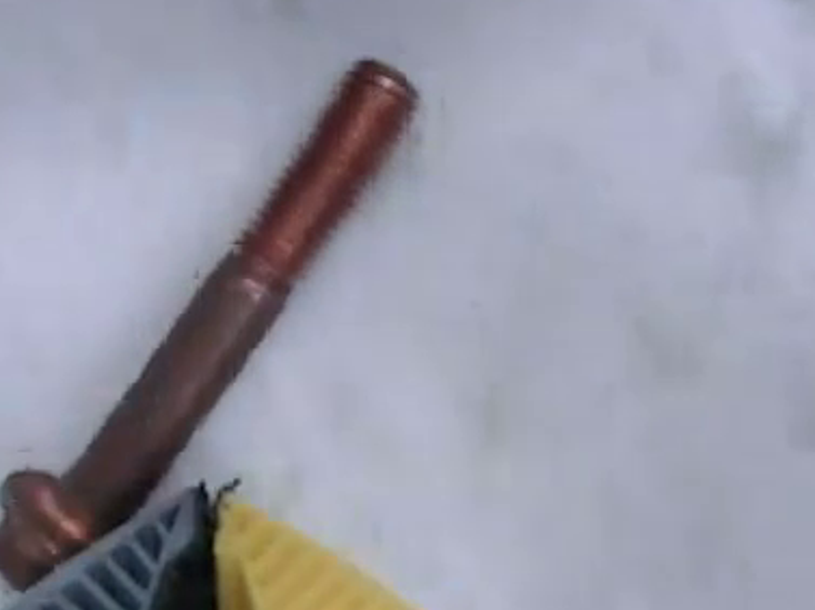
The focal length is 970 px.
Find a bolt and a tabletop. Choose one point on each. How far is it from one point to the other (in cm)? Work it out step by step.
Bolt: at (206, 316), depth ≈ 13.6 cm
Tabletop: at (658, 262), depth ≈ 14.2 cm
Gap across the image ≈ 6.5 cm
Depth gap = 14.2 - 13.6 = 0.6 cm
Total distance = √(gap across the image² + depth gap²) = √(6.5² + 0.6²) = 6.5 cm
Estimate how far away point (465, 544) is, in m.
0.146
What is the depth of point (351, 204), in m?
0.137
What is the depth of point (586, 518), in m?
0.146
